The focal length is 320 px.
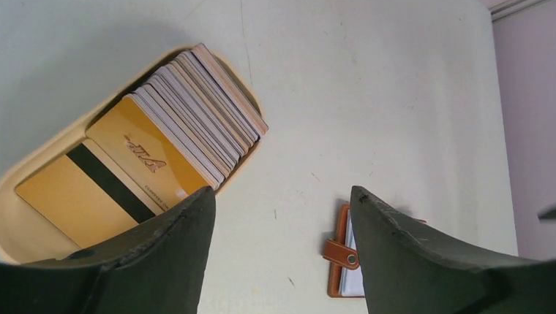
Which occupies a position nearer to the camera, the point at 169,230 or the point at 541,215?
the point at 169,230

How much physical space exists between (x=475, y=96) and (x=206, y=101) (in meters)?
0.604

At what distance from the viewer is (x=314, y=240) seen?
341 mm

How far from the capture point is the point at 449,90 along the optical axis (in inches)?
22.18

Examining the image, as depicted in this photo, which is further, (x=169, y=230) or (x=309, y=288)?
(x=309, y=288)

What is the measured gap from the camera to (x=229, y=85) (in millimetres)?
245

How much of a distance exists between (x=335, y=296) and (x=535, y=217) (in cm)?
62.1

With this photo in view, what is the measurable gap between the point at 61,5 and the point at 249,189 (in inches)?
8.17

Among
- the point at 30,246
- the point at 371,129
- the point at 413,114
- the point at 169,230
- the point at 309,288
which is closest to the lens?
the point at 169,230

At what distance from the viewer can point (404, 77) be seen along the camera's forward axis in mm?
483

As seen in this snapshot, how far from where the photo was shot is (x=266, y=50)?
336 mm

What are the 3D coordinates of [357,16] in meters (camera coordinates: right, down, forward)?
(0.111, -0.197, 0.434)

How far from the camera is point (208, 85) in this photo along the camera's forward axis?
23.5cm

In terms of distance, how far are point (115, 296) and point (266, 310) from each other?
0.264 meters

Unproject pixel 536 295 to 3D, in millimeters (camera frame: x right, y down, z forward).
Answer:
(36, 19, 42)

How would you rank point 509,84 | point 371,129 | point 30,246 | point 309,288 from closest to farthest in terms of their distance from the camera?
1. point 30,246
2. point 309,288
3. point 371,129
4. point 509,84

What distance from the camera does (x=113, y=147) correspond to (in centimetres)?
22.7

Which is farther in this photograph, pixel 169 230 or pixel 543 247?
pixel 543 247

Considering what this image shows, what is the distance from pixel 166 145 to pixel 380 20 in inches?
15.46

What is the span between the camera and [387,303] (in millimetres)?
95

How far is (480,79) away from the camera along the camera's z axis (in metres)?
0.650

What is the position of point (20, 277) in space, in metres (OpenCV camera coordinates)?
(-0.036, 0.017, 0.044)

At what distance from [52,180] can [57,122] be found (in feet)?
0.140
